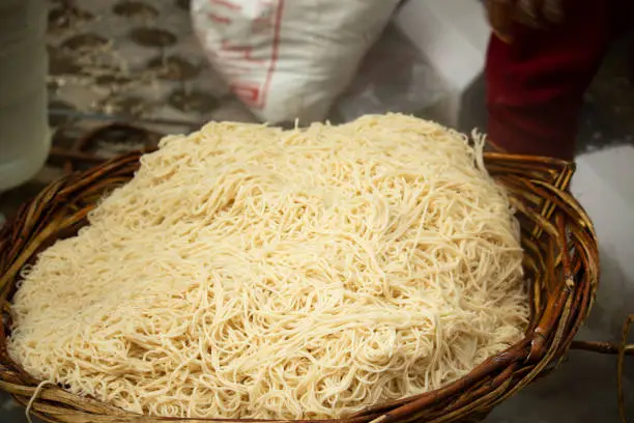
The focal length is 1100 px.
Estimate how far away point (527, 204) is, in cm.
113.3
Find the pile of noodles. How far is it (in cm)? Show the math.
Location: (282, 273)
Edge pixels: (12, 314), (518, 235)
Size in pixels = √((518 − 12)² + (314 − 235)²) = 512 px
True size ≈ 47.0 cm
Distance = focal length × true size / size in pixels = 1100 × 47.0 / 512 = 101.0 cm
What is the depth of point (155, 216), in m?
1.080
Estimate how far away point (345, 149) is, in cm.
109.9
